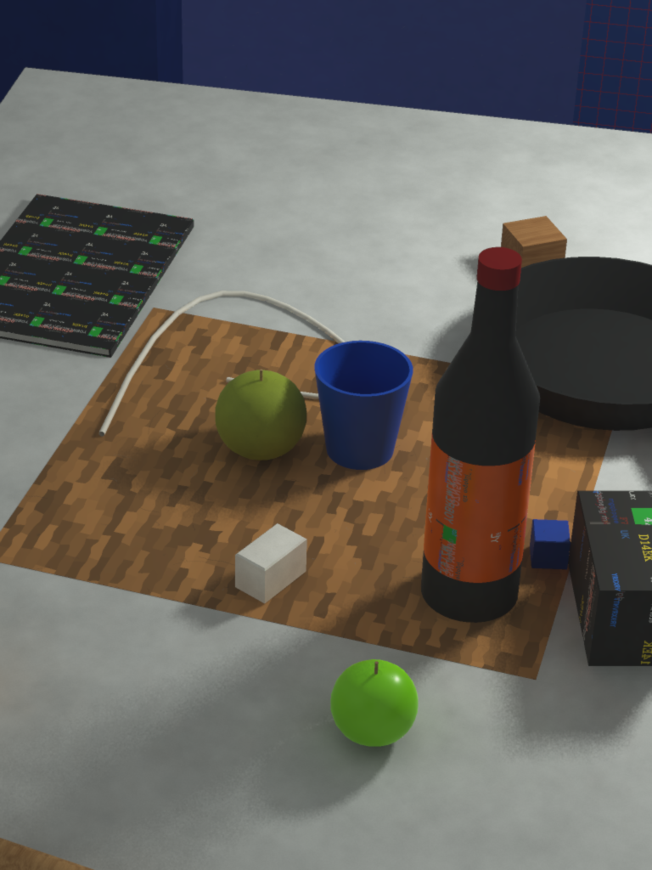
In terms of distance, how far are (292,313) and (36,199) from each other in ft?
1.053

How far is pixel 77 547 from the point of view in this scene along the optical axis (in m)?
1.579

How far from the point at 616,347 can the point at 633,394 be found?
76 millimetres

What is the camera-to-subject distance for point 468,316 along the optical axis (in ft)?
6.126

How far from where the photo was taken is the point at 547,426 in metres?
1.729

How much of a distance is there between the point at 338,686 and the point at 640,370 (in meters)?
0.538

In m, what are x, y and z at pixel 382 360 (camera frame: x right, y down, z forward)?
(0.048, -0.063, 1.678)

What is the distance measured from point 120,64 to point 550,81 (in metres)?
1.749

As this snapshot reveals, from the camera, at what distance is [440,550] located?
4.898ft

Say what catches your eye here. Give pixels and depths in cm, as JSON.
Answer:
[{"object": "bottle", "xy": [481, 457], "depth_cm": 142.7}, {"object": "book", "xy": [82, 272], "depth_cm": 189.4}]

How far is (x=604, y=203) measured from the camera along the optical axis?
204.7cm

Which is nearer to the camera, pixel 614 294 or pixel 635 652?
pixel 635 652

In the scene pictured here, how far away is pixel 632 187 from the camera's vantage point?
207.6 cm

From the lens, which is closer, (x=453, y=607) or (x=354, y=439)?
(x=453, y=607)

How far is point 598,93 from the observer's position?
2.862 meters

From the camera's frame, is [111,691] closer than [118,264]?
Yes

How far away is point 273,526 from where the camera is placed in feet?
5.091

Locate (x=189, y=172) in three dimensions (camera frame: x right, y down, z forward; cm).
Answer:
(-14.2, -27.3, 207.5)
